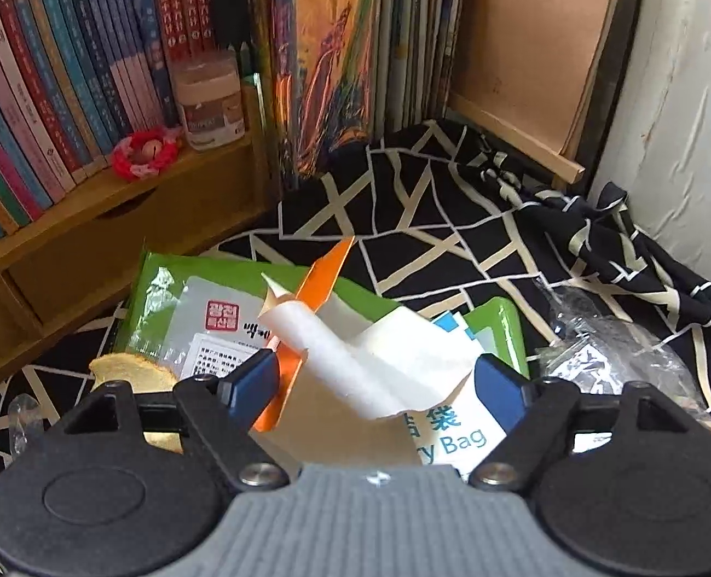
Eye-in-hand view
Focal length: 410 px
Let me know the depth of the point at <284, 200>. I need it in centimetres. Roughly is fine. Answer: approx. 32 centimetres
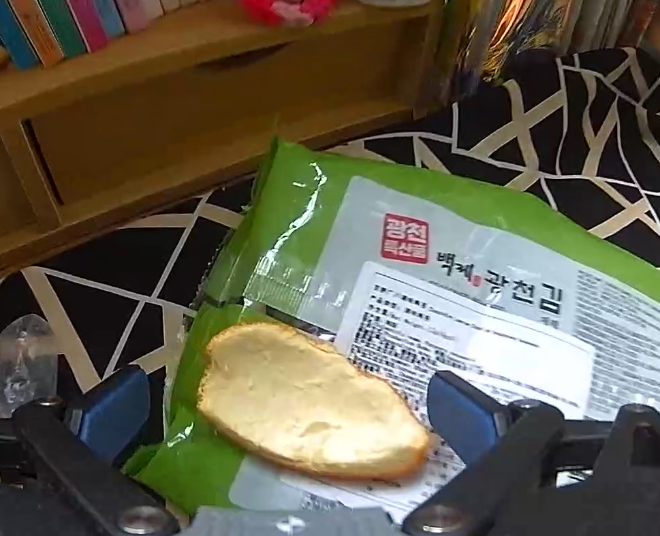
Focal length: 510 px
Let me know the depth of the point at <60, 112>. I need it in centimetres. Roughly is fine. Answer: approx. 20 centimetres
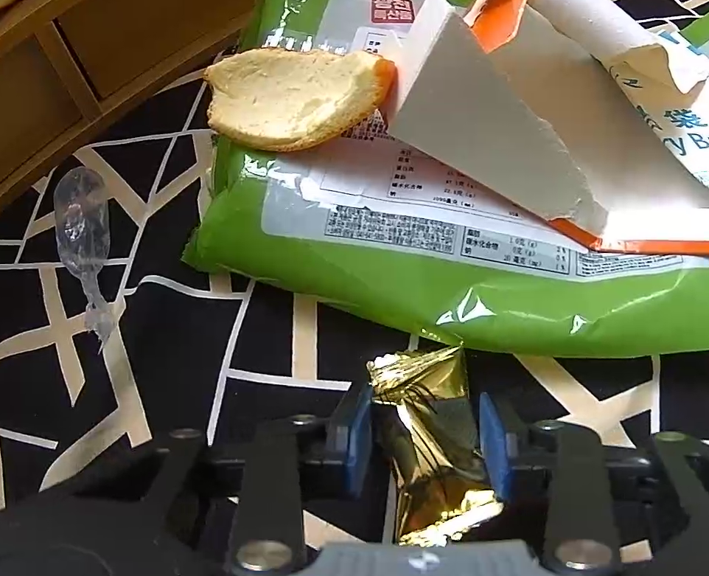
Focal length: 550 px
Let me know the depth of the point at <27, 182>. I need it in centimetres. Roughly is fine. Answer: approx. 28 centimetres
